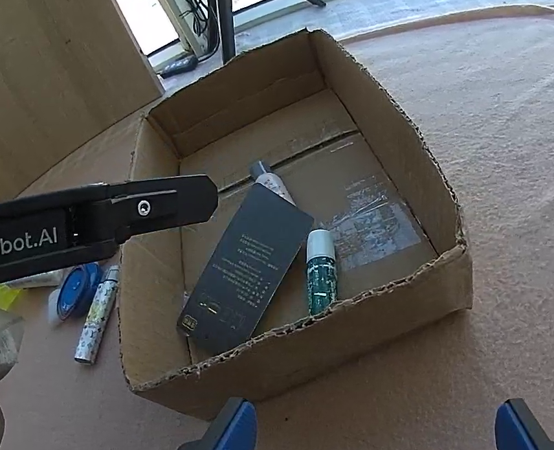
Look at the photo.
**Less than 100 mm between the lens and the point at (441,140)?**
nope

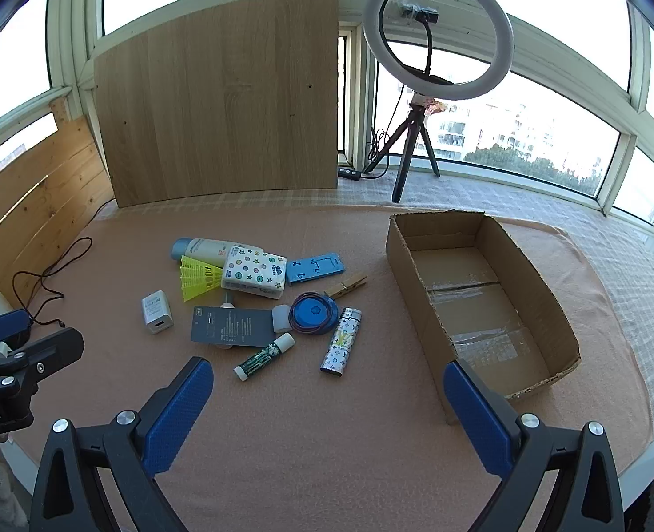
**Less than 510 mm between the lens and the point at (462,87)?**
yep

